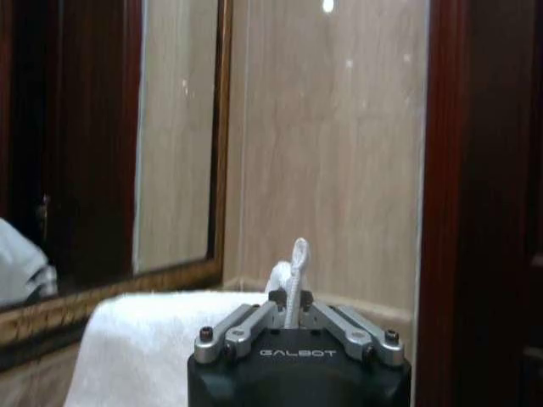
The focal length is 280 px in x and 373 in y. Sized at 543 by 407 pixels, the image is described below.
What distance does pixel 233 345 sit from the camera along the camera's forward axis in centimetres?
12.1
